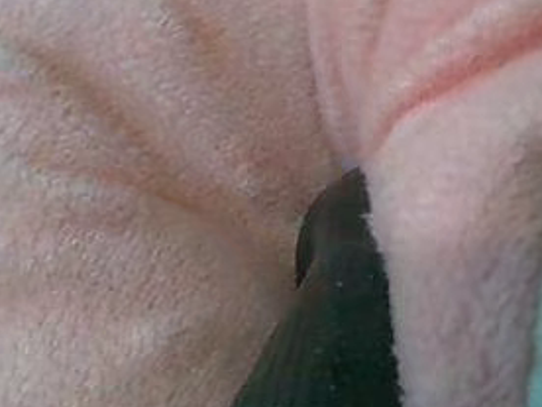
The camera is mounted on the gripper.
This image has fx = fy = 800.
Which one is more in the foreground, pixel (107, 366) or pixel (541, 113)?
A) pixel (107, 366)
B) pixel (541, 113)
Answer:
B)
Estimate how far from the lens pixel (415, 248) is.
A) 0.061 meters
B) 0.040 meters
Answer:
A)
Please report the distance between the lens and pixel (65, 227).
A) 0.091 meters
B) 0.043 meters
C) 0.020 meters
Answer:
A)
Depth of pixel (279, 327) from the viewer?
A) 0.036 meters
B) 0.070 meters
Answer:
B)
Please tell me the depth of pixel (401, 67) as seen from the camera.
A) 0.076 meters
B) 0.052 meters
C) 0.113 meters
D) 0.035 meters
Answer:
A)
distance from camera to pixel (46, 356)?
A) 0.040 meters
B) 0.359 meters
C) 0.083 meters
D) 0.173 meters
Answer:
C)
